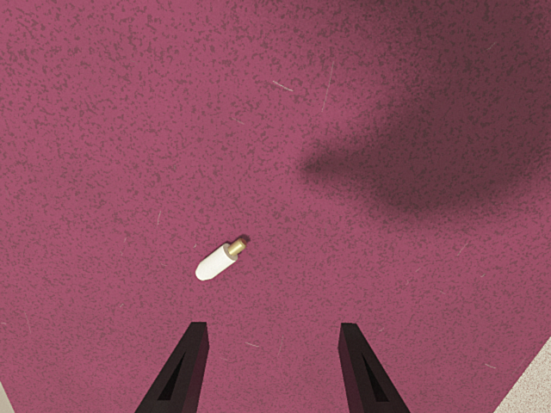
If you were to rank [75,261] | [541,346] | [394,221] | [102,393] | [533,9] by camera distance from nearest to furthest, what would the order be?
[533,9] → [394,221] → [75,261] → [541,346] → [102,393]

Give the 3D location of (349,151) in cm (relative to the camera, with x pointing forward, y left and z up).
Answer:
(21.3, -4.9, 3.6)

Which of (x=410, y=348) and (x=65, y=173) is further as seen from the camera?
(x=410, y=348)

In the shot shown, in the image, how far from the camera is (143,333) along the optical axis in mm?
298

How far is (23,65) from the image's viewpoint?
191 millimetres

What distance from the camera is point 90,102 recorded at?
20.0cm

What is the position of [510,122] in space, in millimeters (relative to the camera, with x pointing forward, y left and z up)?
(202, -145, 52)

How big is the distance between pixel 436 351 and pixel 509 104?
0.223 metres

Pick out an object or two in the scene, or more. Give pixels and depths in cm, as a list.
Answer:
- plug (219, 259): 23.8 cm

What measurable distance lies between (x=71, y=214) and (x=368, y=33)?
9.15 inches

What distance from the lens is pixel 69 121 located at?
0.677 feet

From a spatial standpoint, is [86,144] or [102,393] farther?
[102,393]

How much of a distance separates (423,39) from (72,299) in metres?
0.323

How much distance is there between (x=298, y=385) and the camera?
33.0 centimetres

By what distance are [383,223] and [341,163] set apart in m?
0.058

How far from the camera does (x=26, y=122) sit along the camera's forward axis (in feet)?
0.679

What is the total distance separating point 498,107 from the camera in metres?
0.198

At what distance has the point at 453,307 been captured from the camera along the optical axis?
0.277 metres
